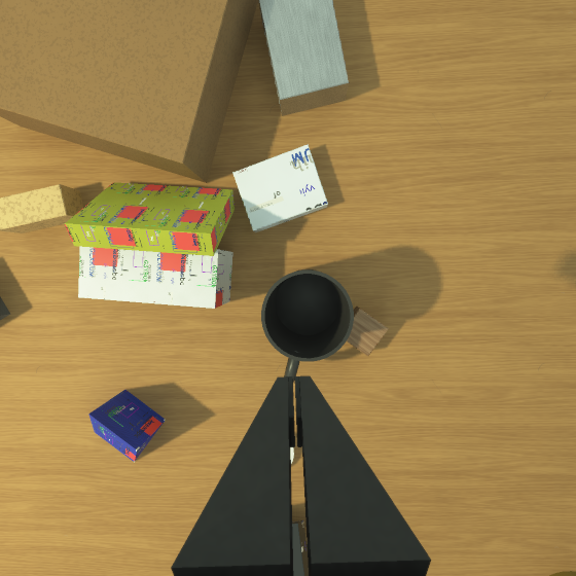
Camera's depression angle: 85°
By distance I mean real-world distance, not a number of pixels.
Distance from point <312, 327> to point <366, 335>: 6.0 cm
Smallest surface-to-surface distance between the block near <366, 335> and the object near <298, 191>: 11.3 cm
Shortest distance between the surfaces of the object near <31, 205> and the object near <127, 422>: 20.0 cm
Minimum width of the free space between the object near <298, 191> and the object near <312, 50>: 4.1 cm
